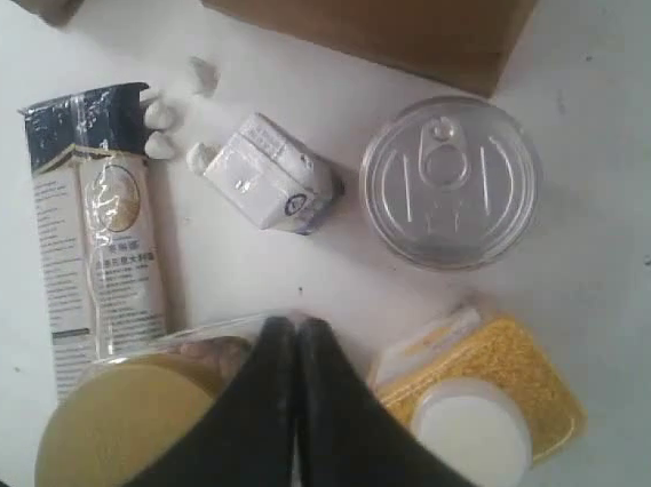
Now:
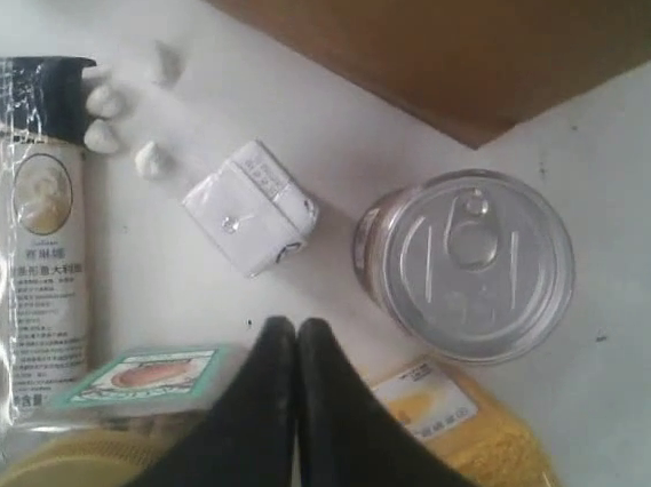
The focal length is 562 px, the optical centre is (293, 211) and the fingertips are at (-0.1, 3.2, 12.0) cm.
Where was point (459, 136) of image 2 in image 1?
[463, 86]
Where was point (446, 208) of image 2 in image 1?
[416, 137]
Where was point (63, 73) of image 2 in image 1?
[122, 97]
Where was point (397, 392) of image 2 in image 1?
[430, 329]
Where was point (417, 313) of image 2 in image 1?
[400, 234]
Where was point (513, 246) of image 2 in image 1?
[482, 159]
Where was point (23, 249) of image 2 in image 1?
[106, 245]
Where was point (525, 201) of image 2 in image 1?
[487, 117]
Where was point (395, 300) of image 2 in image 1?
[379, 225]
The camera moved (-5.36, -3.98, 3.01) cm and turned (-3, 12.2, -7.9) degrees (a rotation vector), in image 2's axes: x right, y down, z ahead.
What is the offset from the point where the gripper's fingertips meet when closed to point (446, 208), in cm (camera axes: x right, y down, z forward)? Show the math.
Same point in image 1: (416, 137)
Lens distortion: small
Without the rotation = (416, 137) rotated by (3, -12.2, 7.9) degrees = (306, 118)
Parallax in x = 306 - 446 = -140 px
Pixels from centre = 306 - 293 = 13 px
Depth = (focal length * move right - pixels from centre * move ahead) / parallax = (562 * (-5.36) - 13 * 3.01) / (-140) = (-3012.32 - 39.13) / (-140) = -3051.45 / (-140) = 21.8 cm
Right of the camera = (x - centre x) * depth / focal length = (446 - 293) * 21.8 / 562 = 5.9 cm
Down from the camera = (y - centre y) * depth / focal length = (208 - 211) * 21.8 / 562 = -0.1 cm
From the fingertips = (right, down, depth) - fingertips = (5.9, -0.1, 21.8) - (-0.1, 3.2, 12.0) = (6.0, -3.3, 9.8) cm
Between the fingers? no
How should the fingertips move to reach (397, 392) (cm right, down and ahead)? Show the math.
Same point in image 1: (430, 329)
Lens distortion: small
Without the rotation = (430, 329) rotated by (3, -12.2, 7.9) degrees = (293, 305)
Parallax in x = 293 - 397 = -104 px
Pixels from centre = 293 - 293 = 0 px
Depth = (focal length * move right - pixels from centre * move ahead) / parallax = (562 * (-5.36) - 0 * 3.01) / (-104) = (-3012.32 - 0) / (-104) = -3012.32 / (-104) = 29.0 cm
Right of the camera = (x - centre x) * depth / focal length = (397 - 293) * 29.0 / 562 = 5.4 cm
Down from the camera = (y - centre y) * depth / focal length = (392 - 211) * 29.0 / 562 = 9.3 cm
From the fingertips = (right, down, depth) - fingertips = (5.4, 9.3, 29.0) - (-0.1, 3.2, 12.0) = (5.5, 6.1, 17.0) cm
Between the fingers? no
